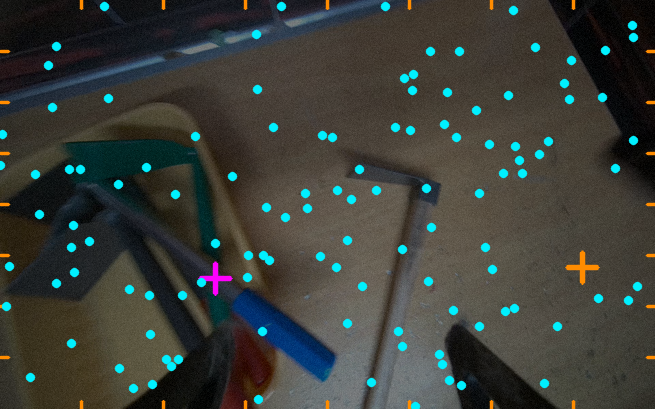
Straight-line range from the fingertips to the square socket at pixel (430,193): 26.4 centimetres.
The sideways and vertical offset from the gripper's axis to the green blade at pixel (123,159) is 25.3 centimetres to the left and 1.1 centimetres up.
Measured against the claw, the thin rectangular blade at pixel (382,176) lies right.
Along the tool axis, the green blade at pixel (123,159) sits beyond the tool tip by 20.7 centimetres.
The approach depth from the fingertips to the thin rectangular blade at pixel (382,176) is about 25.7 centimetres.
